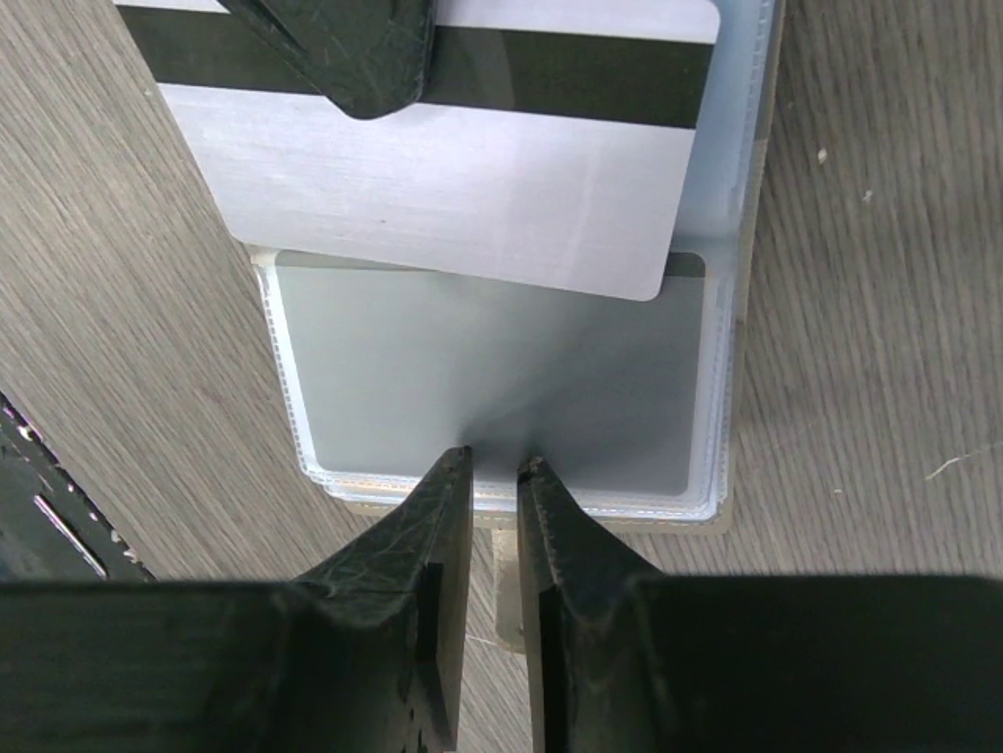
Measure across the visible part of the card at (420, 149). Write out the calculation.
True size ≈ 8.2 cm
Edges: (191, 149), (690, 149)
Size in pixels = 690 − 191 = 499 px
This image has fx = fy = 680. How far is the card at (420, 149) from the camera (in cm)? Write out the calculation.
Distance = focal length × true size ÷ size in pixels = 680 × 8.2 ÷ 499 = 11.2 cm
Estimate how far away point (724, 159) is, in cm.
10.8
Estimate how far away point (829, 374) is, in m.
0.144
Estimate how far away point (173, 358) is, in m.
0.179
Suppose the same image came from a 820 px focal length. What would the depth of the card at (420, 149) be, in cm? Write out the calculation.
Distance = focal length × true size ÷ size in pixels = 820 × 8.2 ÷ 499 = 13.5 cm
